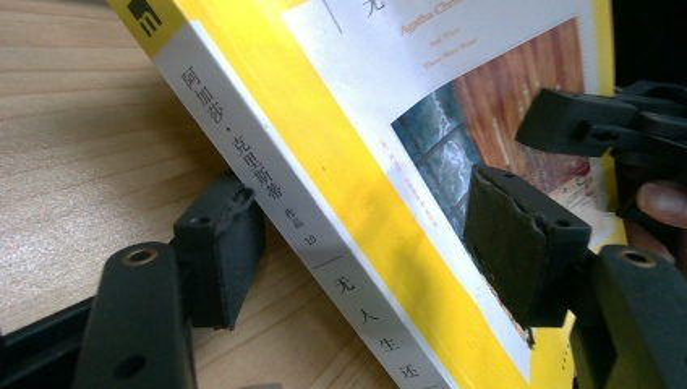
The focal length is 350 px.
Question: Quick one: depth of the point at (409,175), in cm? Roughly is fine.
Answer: 13 centimetres

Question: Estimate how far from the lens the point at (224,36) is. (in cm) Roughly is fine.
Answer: 7 centimetres

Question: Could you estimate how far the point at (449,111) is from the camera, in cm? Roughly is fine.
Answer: 14 centimetres

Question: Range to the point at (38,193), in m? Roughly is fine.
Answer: 0.08 metres

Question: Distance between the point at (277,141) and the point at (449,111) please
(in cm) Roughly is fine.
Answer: 9 centimetres

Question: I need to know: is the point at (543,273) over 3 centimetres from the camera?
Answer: yes

